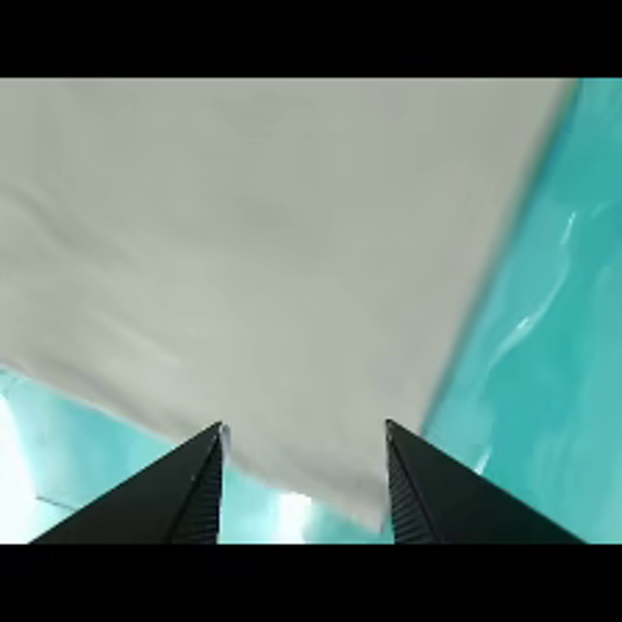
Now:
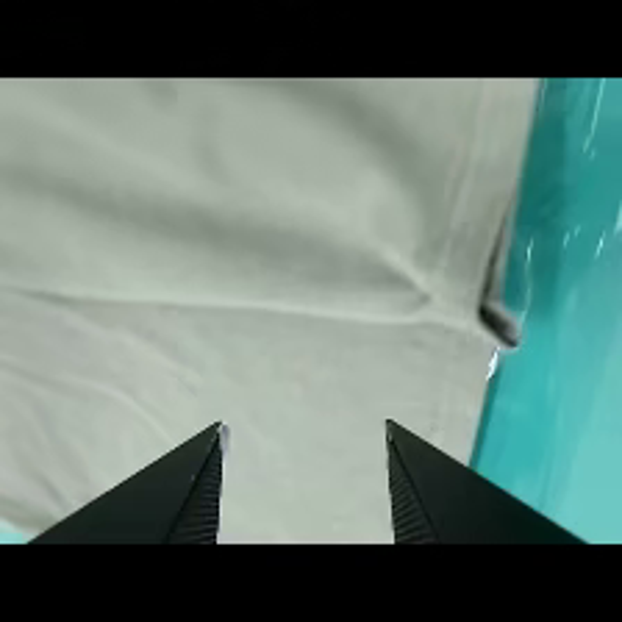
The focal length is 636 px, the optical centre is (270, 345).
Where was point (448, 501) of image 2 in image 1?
on the gripper
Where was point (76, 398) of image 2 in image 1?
[93, 258]
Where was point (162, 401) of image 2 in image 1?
[174, 250]
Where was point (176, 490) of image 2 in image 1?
on the gripper
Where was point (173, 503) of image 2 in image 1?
on the gripper
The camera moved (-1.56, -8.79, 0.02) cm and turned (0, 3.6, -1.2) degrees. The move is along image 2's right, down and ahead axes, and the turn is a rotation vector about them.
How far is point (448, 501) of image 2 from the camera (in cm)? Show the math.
Match in image 1: it moves with the camera, so can't triangulate
Depth ~ 12.3 cm
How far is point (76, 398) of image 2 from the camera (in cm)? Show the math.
Match in image 1: (93, 258)
Lens distortion: small
With the camera's turn undone = (93, 258) rotated by (0, -3.6, 1.2) degrees = (51, 252)
Disparity in y = 252 - 398 = -146 px
Pixels from centre = 252 - 345 = -93 px
Depth = (focal length * move down - pixels from centre * move ahead) / disparity = (636 * (-8.79) - (-93) * 0.02) / (-146) = (-5590.44 - (-1.86)) / (-146) = -5588.58 / (-146) = 38.3 cm
